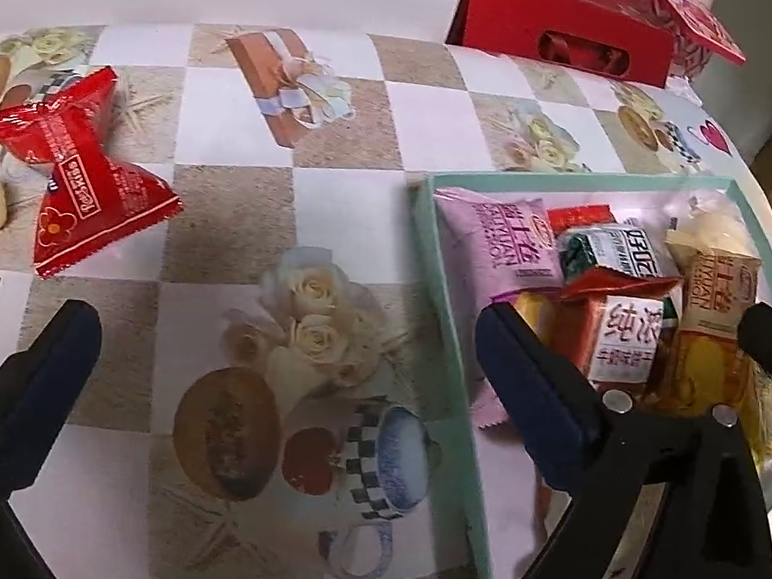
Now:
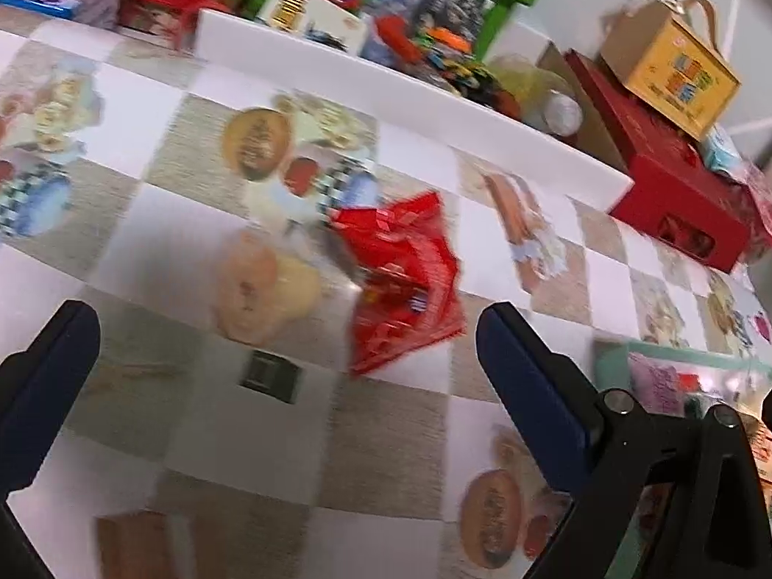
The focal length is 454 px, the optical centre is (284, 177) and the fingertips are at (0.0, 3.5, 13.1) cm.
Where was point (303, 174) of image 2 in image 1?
[16, 100]
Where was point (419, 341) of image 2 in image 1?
[115, 229]
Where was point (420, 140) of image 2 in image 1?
[156, 29]
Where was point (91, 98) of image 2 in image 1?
out of view
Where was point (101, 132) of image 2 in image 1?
out of view
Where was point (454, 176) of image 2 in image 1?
[185, 50]
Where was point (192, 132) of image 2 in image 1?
out of view
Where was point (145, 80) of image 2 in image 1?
out of view
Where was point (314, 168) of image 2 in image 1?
[27, 91]
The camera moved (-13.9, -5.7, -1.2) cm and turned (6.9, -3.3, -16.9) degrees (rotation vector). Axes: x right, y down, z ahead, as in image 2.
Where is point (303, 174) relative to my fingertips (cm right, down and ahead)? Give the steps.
In image 1: (16, 100)
Lens distortion: too large to triangulate
Depth ≈ 26.0 cm
Right of the camera = (x - centre x) · depth / focal length = (303 - 284) · 26.0 / 454 = 1.1 cm
Down from the camera = (y - centre y) · depth / focal length = (174 - 177) · 26.0 / 454 = -0.2 cm
Offset = (right, down, depth) - fingertips = (1.1, -0.2, 26.0) - (0.0, 3.5, 13.1) = (1.1, -3.7, 12.9) cm
If I closed now, would that point be between the fingertips? no
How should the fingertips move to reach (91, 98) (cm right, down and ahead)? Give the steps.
In image 1: out of view, so can't triangulate
Depth ≈ 25.4 cm
Right of the camera ≈ -11.7 cm
Down from the camera ≈ -4.8 cm
Offset = (right, down, depth) - fingertips = (-11.7, -4.8, 25.4) - (0.0, 3.5, 13.1) = (-11.7, -8.3, 12.3) cm
If I closed now, would that point be between the fingertips? no
